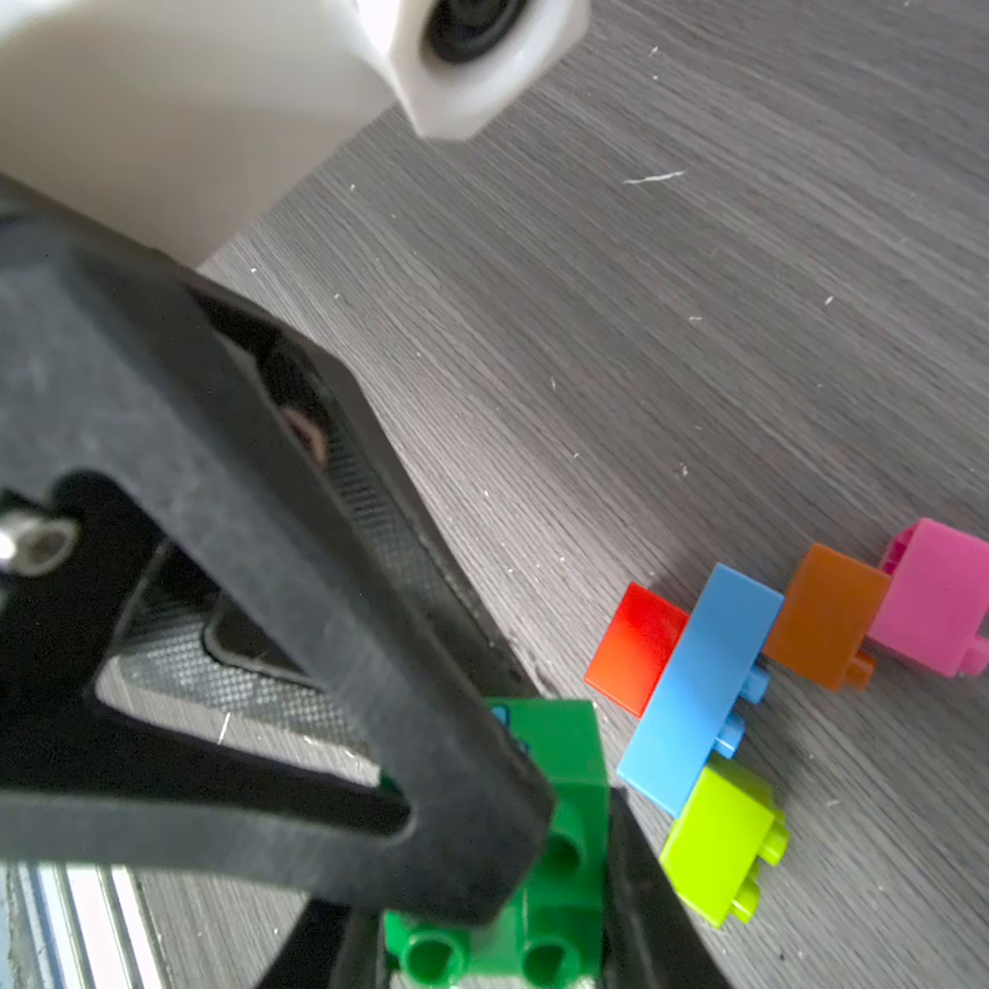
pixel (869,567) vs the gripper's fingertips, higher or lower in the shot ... Higher.
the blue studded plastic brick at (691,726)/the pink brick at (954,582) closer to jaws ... The blue studded plastic brick.
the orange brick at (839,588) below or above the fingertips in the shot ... Above.
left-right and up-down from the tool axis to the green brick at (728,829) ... Right 2 in, then down 2 in.
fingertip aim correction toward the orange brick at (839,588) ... Right 3 in, then up 0 in.
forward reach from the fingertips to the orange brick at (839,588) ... 2 in.
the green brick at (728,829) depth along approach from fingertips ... 1 in.
